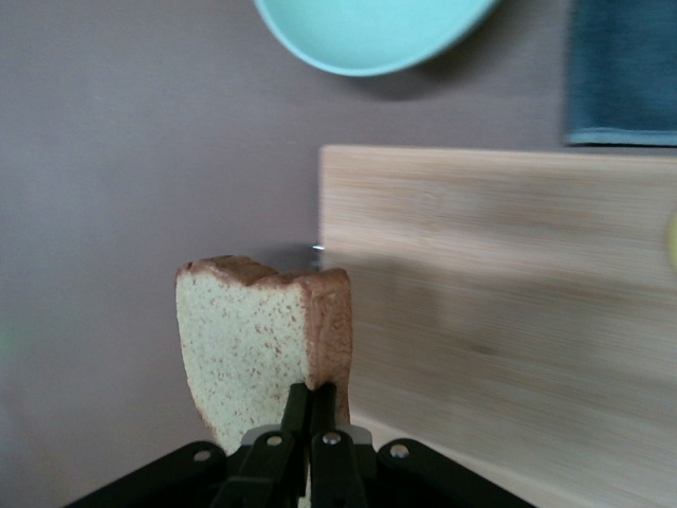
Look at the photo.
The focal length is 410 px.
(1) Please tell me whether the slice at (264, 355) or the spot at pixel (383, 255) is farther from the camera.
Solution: The spot at pixel (383, 255).
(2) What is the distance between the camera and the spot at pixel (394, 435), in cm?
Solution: 27.2 cm.
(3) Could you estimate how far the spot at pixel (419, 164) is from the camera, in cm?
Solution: 22.0 cm.
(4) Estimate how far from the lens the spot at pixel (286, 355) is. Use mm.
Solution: 155 mm.
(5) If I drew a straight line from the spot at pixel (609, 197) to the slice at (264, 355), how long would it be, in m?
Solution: 0.165 m.
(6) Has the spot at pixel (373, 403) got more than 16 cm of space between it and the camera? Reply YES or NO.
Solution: YES.
